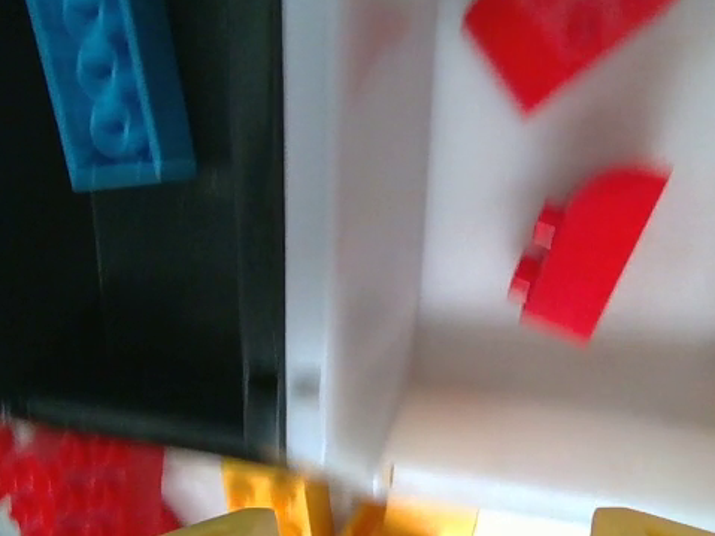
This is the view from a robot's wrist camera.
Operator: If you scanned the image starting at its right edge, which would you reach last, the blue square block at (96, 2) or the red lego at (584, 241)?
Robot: The blue square block.
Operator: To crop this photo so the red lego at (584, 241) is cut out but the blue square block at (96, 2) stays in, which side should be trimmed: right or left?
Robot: Right.
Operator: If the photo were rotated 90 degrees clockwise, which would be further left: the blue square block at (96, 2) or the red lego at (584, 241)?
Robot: The red lego.
